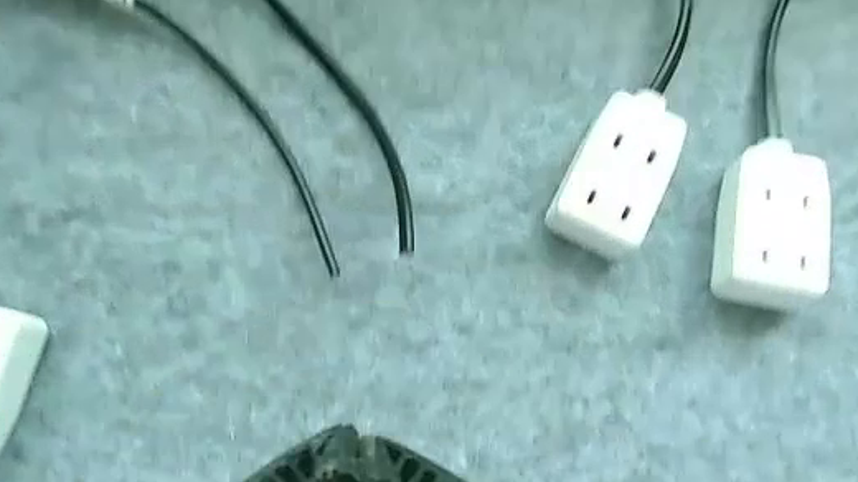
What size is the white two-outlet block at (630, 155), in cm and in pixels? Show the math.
Physical span ≈ 5.8 cm
Edges: (585, 246), (661, 94)
Span in pixels = √((661 − 585)² + (246 − 94)²) = 170 px
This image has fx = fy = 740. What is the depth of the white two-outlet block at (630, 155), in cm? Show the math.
Distance from the camera = focal length × physical span ÷ span in pixels = 740 × 5.8 ÷ 170 = 25.2 cm
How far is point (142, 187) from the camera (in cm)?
25.3
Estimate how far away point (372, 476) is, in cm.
10.8
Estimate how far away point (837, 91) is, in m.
0.265
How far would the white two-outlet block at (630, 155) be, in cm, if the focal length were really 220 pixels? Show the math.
Distance from the camera = focal length × physical span ÷ span in pixels = 220 × 5.8 ÷ 170 = 7.5 cm
